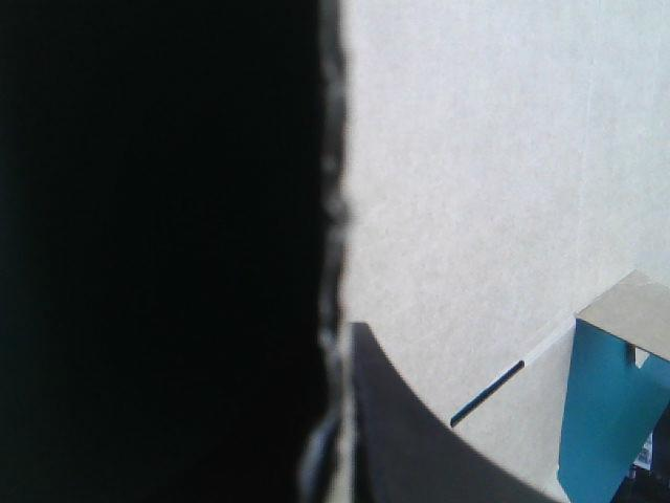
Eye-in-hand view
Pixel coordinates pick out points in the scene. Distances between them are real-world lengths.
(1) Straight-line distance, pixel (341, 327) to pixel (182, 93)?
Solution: Roughly 8.0 cm.
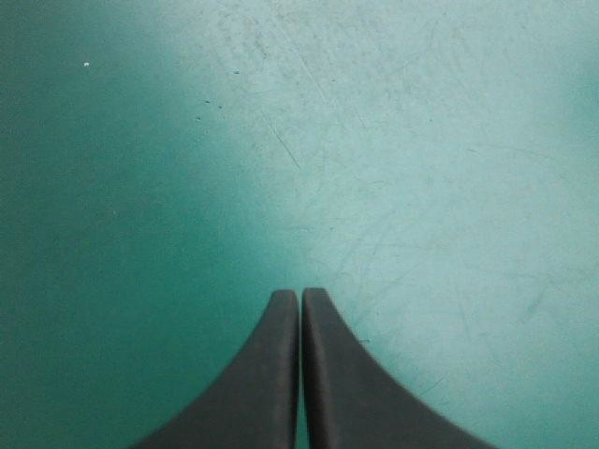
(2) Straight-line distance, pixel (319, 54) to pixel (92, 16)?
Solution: Roughly 17.9 cm.
